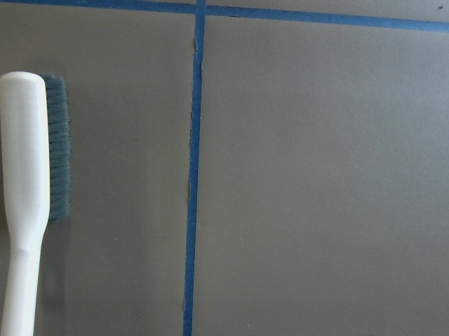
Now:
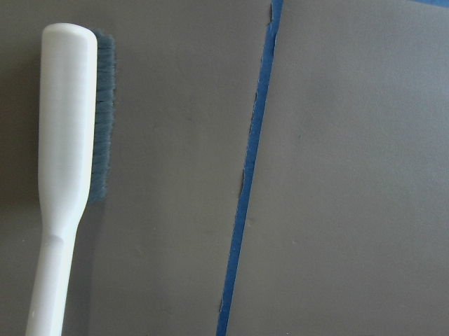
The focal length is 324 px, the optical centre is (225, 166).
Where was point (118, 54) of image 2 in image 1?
[69, 91]
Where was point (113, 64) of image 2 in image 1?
[65, 100]
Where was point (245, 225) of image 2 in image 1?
[196, 228]
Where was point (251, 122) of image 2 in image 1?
[190, 137]
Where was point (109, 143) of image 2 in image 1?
[68, 167]
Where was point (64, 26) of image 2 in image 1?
[16, 74]
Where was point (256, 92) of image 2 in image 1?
[191, 111]
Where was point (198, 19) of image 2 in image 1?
[134, 56]
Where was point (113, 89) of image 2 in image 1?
[67, 122]
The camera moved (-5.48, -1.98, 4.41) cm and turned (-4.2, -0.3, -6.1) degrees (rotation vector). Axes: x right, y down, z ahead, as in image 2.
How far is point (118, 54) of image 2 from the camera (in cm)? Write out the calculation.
In image 1: (69, 91)
Lens distortion: small
With the camera's turn undone = (69, 91) rotated by (4.2, 0.3, 6.1) degrees = (78, 49)
Disparity in x = 78 − 118 = -40 px
Pixels from centre = 78 − 225 = -147 px
Depth = (focal length × move right − pixels from centre × move ahead) ÷ disparity = (324 × (-5.48) − (-147) × 4.41) ÷ (-40) = (-1775.52 − (-648.27)) ÷ (-40) = -1127.25 ÷ (-40) = 28.2 cm
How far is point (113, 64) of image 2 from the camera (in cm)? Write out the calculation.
In image 1: (65, 100)
Lens distortion: small
With the camera's turn undone = (65, 100) rotated by (4.2, 0.3, 6.1) degrees = (73, 58)
Disparity in x = 73 − 113 = -40 px
Pixels from centre = 73 − 225 = -152 px
Depth = (focal length × move right − pixels from centre × move ahead) ÷ disparity = (324 × (-5.48) − (-152) × 4.41) ÷ (-40) = (-1775.52 − (-670.32)) ÷ (-40) = -1105.2 ÷ (-40) = 27.6 cm
